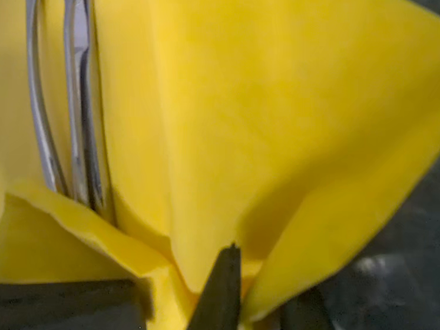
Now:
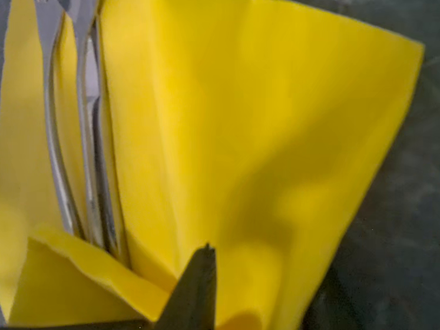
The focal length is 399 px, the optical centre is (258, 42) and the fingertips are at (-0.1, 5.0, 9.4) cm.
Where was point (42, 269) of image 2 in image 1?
[21, 224]
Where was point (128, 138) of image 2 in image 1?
[119, 91]
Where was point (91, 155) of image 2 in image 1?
[77, 109]
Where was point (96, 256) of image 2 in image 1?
[80, 213]
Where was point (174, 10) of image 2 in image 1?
out of view
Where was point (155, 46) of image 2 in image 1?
out of view
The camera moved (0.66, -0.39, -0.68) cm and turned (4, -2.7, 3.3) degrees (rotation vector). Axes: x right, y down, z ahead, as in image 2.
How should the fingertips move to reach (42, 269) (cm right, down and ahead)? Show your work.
Match in image 1: (21, 224)
Lens distortion: small
Without the rotation = (21, 224) rotated by (-4, 2.7, -3.3) degrees = (49, 267)
Disparity in x = 49 − 42 = 7 px, too small to triangulate
Depth ≈ 13.8 cm
Right of the camera ≈ -7.5 cm
Down from the camera ≈ 7.4 cm
Offset = (right, down, depth) − fingertips = (-7.5, 7.4, 13.8) − (-0.1, 5.0, 9.4) = (-7.4, 2.4, 4.4) cm
Between the fingers? no
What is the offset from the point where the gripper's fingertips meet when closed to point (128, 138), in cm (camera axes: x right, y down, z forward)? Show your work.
Match in image 1: (119, 91)
Lens distortion: small
Without the rotation = (119, 91) rotated by (-4, 2.7, -3.3) degrees = (142, 126)
Disparity in x = 142 − 128 = 14 px
Pixels from centre = 142 − 258 = -116 px
Depth = (focal length × move right − pixels from centre × move ahead) ÷ disparity = (399 × 0.66 − (-116) × (-0.68)) ÷ 14 = (263.34 − 78.88) ÷ 14 = 184.46 ÷ 14 = 13.2 cm
Right of the camera ≈ -4.3 cm
Down from the camera ≈ 3.0 cm
Offset = (right, down, depth) − fingertips = (-4.3, 3.0, 13.2) − (-0.1, 5.0, 9.4) = (-4.2, -2.0, 3.8) cm
Between the fingers? no
